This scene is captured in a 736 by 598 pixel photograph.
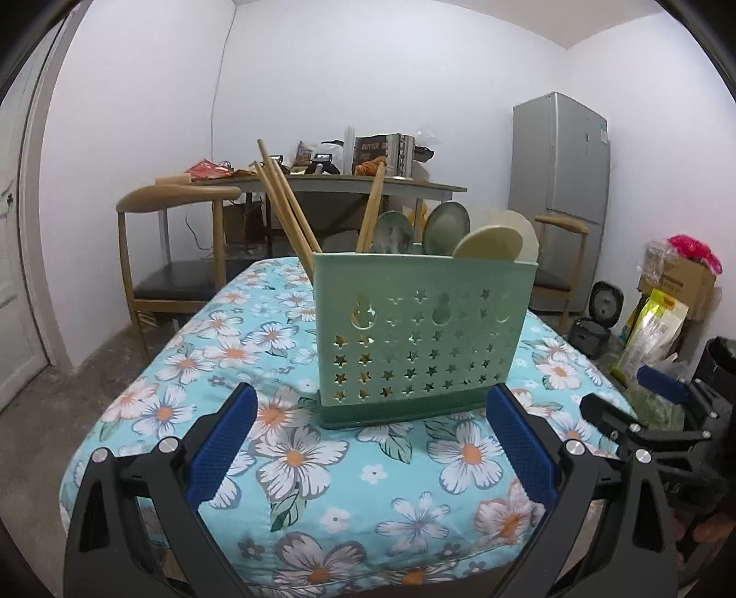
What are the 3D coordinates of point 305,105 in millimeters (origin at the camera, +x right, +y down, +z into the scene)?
(-479, -1561, 1714)

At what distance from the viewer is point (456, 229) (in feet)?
0.75

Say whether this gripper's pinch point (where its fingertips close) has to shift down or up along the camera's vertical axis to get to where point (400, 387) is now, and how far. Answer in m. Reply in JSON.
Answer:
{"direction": "down", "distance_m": 0.027}

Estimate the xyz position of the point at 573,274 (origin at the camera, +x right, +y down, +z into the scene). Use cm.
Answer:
(92.1, -15.7, 102.0)

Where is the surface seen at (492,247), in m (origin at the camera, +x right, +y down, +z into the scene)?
(0.087, -0.044, 0.182)

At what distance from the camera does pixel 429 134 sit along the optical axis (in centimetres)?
162.0

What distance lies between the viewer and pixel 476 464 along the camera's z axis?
0.586 feet

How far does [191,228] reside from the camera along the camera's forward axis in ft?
6.10

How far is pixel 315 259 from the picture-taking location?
17.2cm

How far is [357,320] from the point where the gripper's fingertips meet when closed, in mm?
67

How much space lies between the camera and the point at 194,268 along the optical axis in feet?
2.80

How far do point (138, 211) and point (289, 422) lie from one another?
0.66 meters

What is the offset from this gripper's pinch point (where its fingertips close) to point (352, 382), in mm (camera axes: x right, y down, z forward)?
(-12, 20, 78)

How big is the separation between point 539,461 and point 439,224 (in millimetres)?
201

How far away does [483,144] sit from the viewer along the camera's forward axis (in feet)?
6.08

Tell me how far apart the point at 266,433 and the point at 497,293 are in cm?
21.3

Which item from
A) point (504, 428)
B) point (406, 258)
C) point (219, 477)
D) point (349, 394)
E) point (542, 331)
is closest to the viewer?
point (219, 477)

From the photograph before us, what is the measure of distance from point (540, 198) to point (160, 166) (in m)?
2.55

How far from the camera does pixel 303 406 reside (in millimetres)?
233

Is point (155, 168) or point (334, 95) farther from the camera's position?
point (334, 95)

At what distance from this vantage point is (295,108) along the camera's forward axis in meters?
1.72

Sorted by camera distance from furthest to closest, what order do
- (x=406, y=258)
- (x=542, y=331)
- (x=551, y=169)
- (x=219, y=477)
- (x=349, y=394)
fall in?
1. (x=551, y=169)
2. (x=542, y=331)
3. (x=349, y=394)
4. (x=406, y=258)
5. (x=219, y=477)

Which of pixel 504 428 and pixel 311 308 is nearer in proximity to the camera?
pixel 504 428

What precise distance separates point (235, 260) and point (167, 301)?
1.156 ft

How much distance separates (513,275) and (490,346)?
0.07 meters

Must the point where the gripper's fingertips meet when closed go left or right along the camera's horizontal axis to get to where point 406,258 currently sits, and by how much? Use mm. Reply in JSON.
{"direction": "right", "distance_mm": 25}

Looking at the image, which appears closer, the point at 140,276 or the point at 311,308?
the point at 311,308
